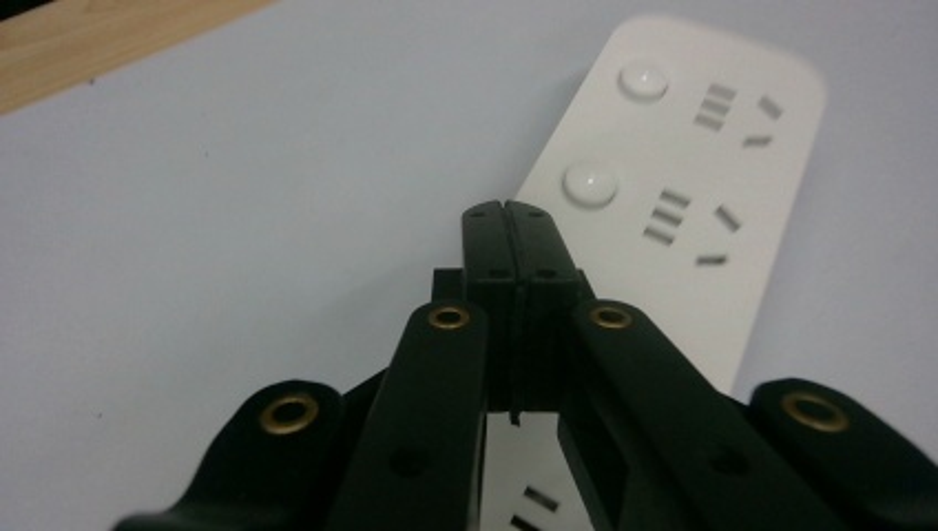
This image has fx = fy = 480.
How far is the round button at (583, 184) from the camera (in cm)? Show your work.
Physical size ≈ 1.5 cm
Opposite edges: (563, 184), (616, 184)
Apparent size = 616 − 563 = 53 px
Distance from the camera = focal length × physical size ÷ apparent size = 480 × 1.5 ÷ 53 = 13.6 cm
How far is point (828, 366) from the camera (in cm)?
14.0
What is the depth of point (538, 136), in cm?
18.0
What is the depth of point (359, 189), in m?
0.175
